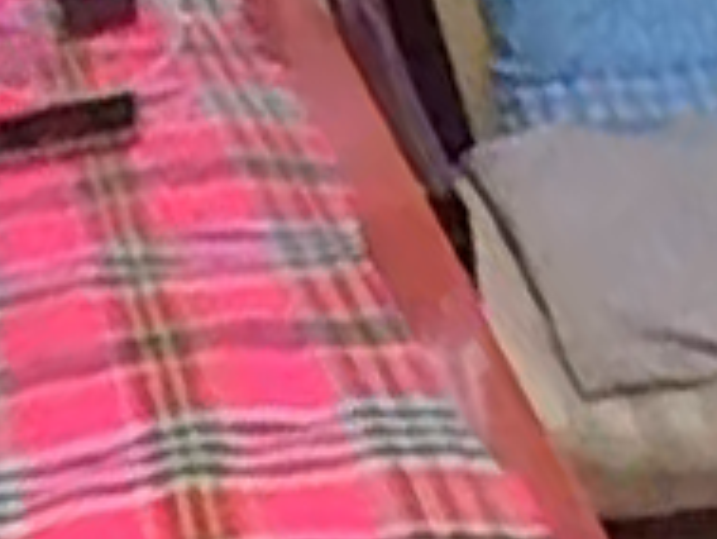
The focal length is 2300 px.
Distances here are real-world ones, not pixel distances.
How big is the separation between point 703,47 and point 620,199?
0.191 meters

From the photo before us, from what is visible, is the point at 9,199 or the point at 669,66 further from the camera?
the point at 669,66

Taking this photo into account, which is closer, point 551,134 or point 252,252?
point 252,252

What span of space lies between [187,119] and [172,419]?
409 mm

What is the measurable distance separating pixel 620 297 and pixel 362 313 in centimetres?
44.6

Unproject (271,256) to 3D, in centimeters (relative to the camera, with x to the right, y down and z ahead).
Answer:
(-4.9, -0.7, 128.8)

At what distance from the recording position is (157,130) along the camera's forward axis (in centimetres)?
144.0

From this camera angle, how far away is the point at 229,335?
3.891 ft

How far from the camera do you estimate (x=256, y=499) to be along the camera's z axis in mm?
1029

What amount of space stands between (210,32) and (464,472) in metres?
0.660

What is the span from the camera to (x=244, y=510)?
1.015 metres

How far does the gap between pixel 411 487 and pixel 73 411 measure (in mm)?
184

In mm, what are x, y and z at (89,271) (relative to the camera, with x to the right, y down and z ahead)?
(-149, 1, 1278)

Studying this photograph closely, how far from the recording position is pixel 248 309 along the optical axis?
4.021ft

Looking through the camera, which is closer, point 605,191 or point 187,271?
point 187,271

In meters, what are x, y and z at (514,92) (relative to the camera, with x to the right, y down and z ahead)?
(0.124, -0.140, 1.824)

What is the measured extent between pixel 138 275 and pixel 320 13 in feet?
2.010

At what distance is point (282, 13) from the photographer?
181.1cm

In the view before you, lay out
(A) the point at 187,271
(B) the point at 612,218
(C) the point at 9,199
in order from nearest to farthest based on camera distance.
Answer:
(A) the point at 187,271 < (C) the point at 9,199 < (B) the point at 612,218

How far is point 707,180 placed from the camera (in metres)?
1.785

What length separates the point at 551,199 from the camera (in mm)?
1756

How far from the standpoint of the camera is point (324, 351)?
116.7cm

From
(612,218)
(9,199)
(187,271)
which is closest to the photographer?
(187,271)
